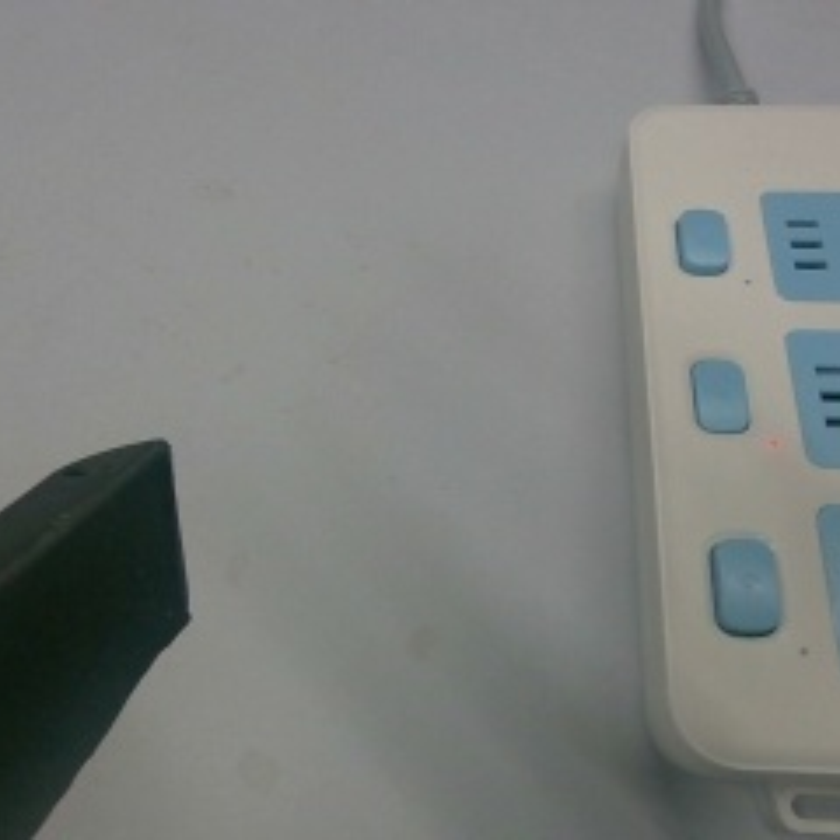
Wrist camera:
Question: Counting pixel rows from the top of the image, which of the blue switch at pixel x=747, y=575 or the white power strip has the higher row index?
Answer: the blue switch

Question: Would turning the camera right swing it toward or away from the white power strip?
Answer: toward

